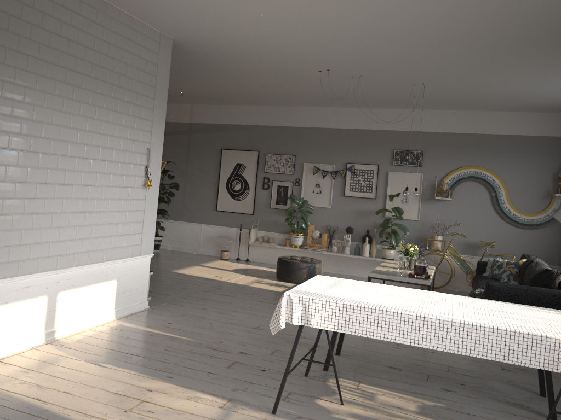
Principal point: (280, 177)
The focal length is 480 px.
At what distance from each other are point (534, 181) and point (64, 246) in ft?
22.7

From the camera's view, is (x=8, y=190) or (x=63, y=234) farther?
(x=63, y=234)

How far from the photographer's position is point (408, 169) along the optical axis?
8392 millimetres

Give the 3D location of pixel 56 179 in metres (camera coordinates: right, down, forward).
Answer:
(-1.84, 0.02, 3.98)

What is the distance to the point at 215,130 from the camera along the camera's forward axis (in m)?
9.71

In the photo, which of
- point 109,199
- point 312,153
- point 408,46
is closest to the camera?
point 109,199

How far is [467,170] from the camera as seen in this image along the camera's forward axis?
316 inches

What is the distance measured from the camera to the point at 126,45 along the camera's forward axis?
4676mm

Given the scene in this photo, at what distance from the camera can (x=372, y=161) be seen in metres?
8.61

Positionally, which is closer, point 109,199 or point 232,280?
point 109,199

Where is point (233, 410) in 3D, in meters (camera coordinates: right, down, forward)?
(-0.30, 1.49, 3.09)

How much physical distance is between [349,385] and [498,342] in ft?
4.57

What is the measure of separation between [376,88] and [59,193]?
4.61 meters

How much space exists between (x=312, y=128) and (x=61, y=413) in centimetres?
684

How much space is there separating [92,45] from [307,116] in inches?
207

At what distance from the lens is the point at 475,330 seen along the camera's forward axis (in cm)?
267

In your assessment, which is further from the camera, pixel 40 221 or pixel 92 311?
pixel 92 311

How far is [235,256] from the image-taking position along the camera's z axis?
30.8 feet

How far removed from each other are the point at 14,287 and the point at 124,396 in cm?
130

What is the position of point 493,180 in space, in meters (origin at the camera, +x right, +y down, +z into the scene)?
(3.47, 0.05, 7.89)

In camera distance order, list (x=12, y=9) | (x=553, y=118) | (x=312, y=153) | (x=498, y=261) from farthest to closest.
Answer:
(x=312, y=153)
(x=553, y=118)
(x=498, y=261)
(x=12, y=9)

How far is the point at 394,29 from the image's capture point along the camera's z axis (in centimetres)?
449

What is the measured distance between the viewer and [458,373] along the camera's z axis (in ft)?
13.5
